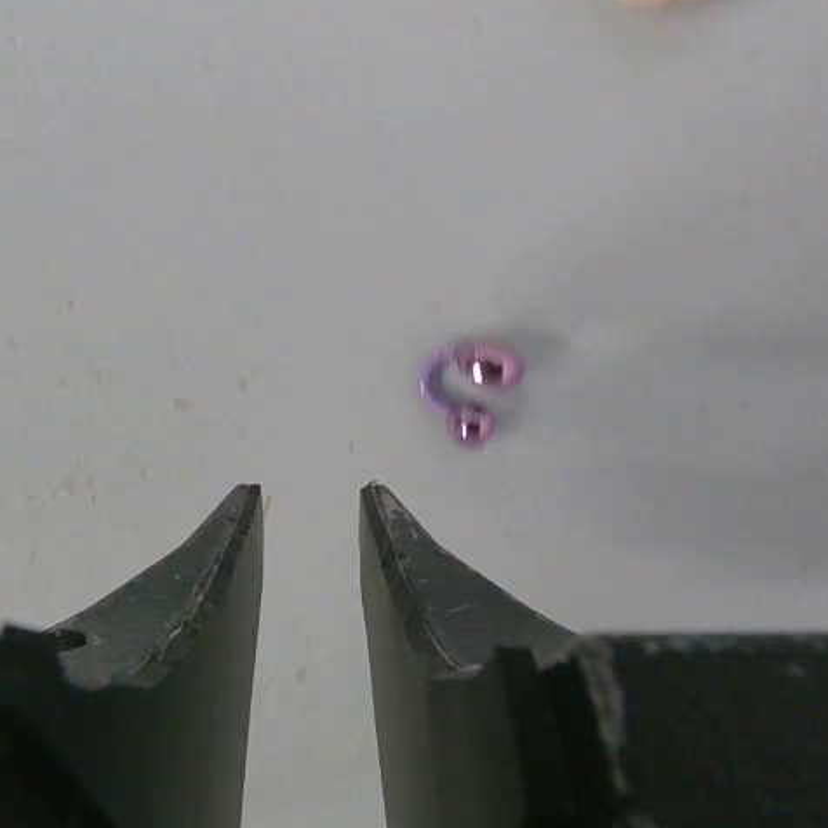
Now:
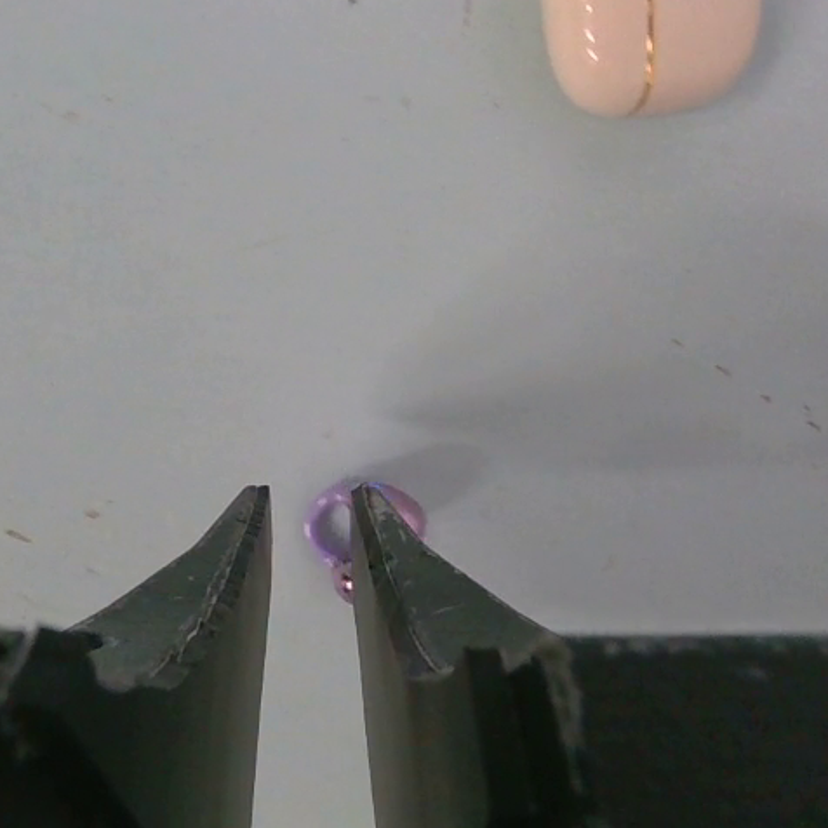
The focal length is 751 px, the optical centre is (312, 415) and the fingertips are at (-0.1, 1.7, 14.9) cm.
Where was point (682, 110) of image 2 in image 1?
[713, 2]
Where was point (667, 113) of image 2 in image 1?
[700, 5]
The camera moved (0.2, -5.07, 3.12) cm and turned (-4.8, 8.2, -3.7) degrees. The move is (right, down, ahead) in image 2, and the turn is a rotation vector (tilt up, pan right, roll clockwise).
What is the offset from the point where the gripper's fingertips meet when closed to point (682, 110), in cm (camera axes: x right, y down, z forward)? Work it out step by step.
In image 1: (713, 2)
Lens distortion: small
Without the rotation = (713, 2) rotated by (4.8, -8.2, 3.7) degrees = (626, -29)
Shift in y = -29 − 110 = -139 px
Pixels from centre = -29 − 415 = -444 px
Depth = (focal length × move down − pixels from centre × move ahead) / shift = (751 × (-5.07) − (-444) × 3.12) / (-139) = (-3807.57 − (-1385.28)) / (-139) = -2422.29 / (-139) = 17.4 cm
Right of the camera ≈ 8.7 cm
Down from the camera ≈ -7.2 cm
Offset = (right, down, depth) − fingertips = (8.7, -7.2, 17.4) − (-0.1, 1.7, 14.9) = (8.8, -8.9, 2.5) cm
Between the fingers? no
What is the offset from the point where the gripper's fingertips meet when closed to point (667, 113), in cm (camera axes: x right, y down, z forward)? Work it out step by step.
In image 1: (700, 5)
Lens distortion: small
Without the rotation = (700, 5) rotated by (4.8, -8.2, 3.7) degrees = (614, -28)
Shift in y = -28 − 113 = -141 px
Pixels from centre = -28 − 415 = -443 px
Depth = (focal length × move down − pixels from centre × move ahead) / shift = (751 × (-5.07) − (-443) × 3.12) / (-141) = (-3807.57 − (-1382.16)) / (-141) = -2425.41 / (-141) = 17.2 cm
Right of the camera = (x − centre x) × depth / focal length = (667 − 312) × 17.2 / 751 = 8.1 cm
Down from the camera = (y − centre y) × depth / focal length = (113 − 415) × 17.2 / 751 = -6.9 cm
Offset = (right, down, depth) − fingertips = (8.1, -6.9, 17.2) − (-0.1, 1.7, 14.9) = (8.2, -8.6, 2.3) cm
Between the fingers? no
